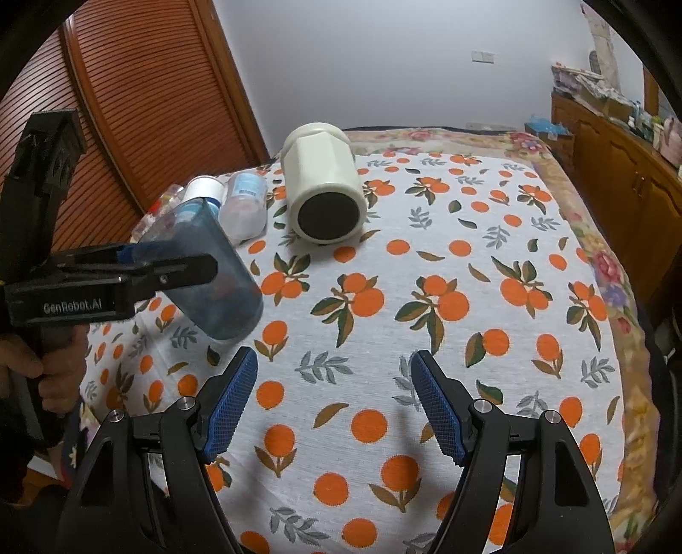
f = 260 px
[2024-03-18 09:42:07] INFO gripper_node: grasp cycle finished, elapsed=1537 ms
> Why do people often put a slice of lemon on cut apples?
The acid in lemon juice slows the browning of the cut apple.
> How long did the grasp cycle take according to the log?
The grasp cycle took 1537 ms.
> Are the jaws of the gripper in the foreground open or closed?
The jaws in the foreground are open, with a wide gap between them.
> Guess how far the orange-print tablecloth at (448, 273) is from the lens. I need it in cm. A rough figure will do. Answer in JSON.
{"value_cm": 20}
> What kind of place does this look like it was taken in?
It looks like a room in a home, with a pale wall, wooden cabinets and a large cloth-covered surface.
> farther from camera: the spot at (378, 102) than the spot at (337, 497)? Answer in JSON.
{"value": true}
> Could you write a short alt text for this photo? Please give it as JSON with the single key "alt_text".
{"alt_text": "Two black grippers over a fruit-patterned cloth, one of them holding a translucent container near a cream-coloured container."}
